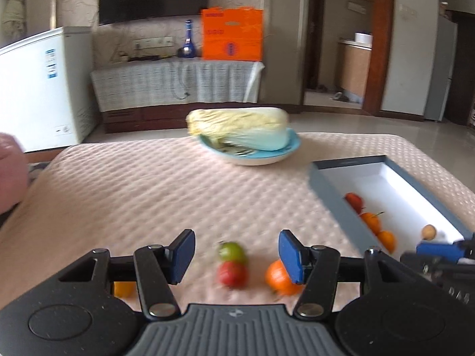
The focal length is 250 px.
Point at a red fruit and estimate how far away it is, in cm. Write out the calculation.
Pixel: (233, 274)
Edge pixels: (217, 274), (248, 274)
Span in pixels = 248 - 217 = 31 px
True span: about 2.9 cm
Depth = focal length * true span / span in pixels = 250 * 2.9 / 31 = 23.4 cm
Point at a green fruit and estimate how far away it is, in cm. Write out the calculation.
Pixel: (231, 251)
Edge pixels: (218, 250), (245, 253)
Span in pixels = sqrt((245 - 218)^2 + (253 - 250)^2) = 27 px
True span: about 2.9 cm
Depth = focal length * true span / span in pixels = 250 * 2.9 / 27 = 26.9 cm
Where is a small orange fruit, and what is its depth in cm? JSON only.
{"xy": [369, 218], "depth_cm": 28.5}
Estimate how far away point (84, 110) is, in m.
1.572
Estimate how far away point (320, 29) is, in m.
2.902
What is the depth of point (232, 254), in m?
0.252
